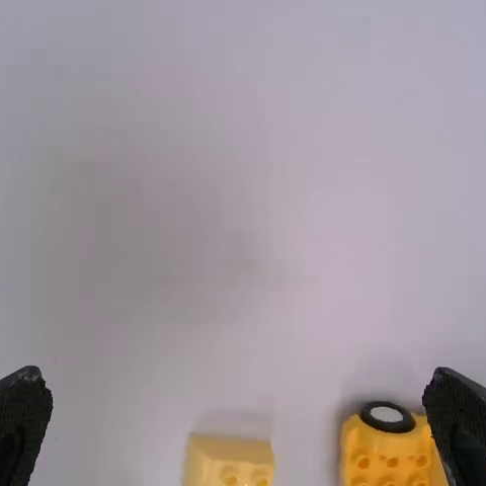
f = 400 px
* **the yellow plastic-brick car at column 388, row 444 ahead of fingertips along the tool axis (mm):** 66
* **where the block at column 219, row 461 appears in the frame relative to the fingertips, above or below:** below
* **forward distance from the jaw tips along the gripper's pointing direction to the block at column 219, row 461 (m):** 0.067
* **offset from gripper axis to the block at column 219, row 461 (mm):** left 8, down 121
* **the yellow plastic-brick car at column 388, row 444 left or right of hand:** right
